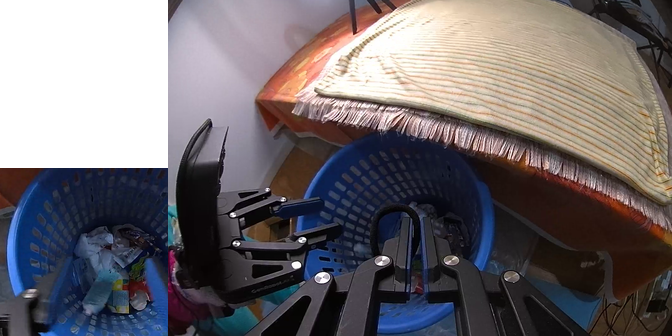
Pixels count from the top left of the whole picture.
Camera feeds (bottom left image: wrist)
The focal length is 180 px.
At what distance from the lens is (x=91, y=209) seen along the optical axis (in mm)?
312

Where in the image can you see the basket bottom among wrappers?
(129, 255)

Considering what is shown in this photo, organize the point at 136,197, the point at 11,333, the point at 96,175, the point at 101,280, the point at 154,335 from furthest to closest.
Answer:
the point at 101,280, the point at 136,197, the point at 96,175, the point at 154,335, the point at 11,333

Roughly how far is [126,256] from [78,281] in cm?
10.6

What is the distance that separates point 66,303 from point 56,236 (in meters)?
0.10

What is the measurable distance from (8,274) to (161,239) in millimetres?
363

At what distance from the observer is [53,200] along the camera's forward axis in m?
0.21

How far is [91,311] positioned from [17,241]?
161 mm

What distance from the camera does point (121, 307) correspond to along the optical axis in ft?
1.01

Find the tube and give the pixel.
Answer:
(97, 292)

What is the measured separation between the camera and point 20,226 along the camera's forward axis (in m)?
0.16

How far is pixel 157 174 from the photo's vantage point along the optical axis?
20.6 centimetres

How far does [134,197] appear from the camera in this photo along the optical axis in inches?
11.10

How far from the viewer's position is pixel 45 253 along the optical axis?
0.23 m

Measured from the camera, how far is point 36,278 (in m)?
0.19

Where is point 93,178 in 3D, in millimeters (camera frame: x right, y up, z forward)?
(11, 97, 218)

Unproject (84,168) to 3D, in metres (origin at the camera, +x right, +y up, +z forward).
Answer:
(-0.001, 0.097, 0.191)

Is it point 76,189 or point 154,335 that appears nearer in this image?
point 154,335
